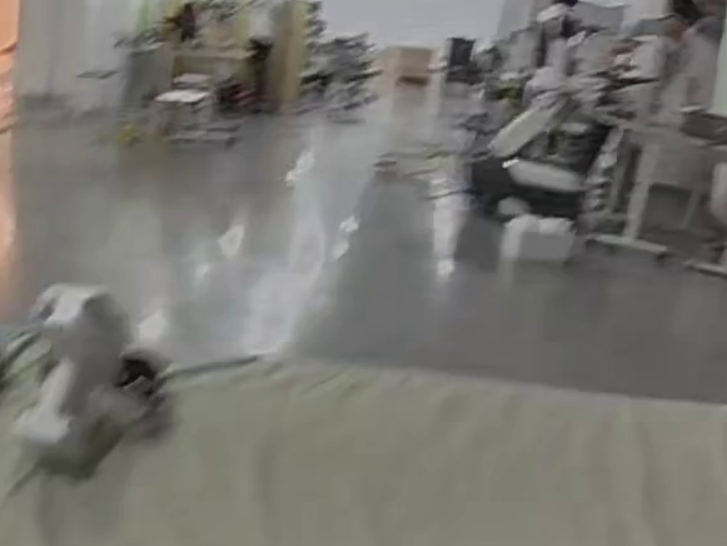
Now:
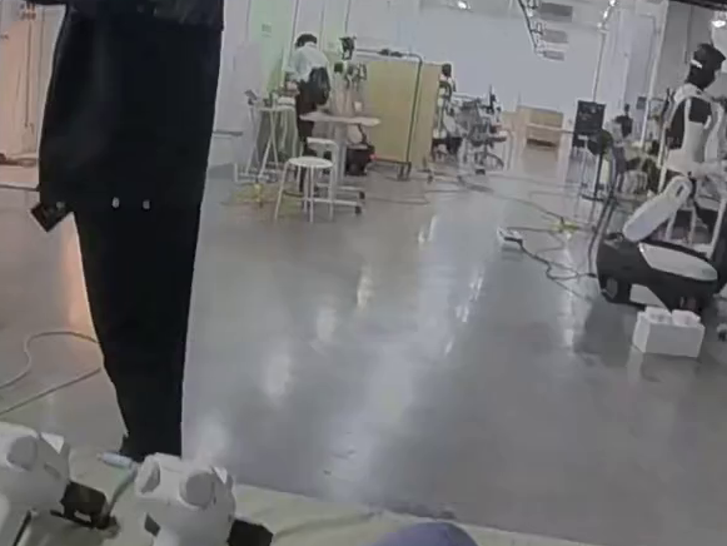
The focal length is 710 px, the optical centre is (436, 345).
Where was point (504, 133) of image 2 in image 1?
[375, 69]
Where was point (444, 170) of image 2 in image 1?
[315, 105]
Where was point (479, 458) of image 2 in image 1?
[360, 356]
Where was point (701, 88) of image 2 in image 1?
[568, 7]
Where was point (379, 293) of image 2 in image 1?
[255, 218]
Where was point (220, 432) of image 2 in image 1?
hidden
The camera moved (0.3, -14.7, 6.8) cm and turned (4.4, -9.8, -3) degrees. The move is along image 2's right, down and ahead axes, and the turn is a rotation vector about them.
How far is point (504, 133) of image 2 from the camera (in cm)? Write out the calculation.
Match in image 1: (375, 69)
Lens distortion: too large to triangulate
Depth ≈ 657.1 cm
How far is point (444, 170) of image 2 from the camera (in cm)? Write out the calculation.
Match in image 1: (315, 105)
Lens distortion: too large to triangulate
Depth ≈ 672.6 cm
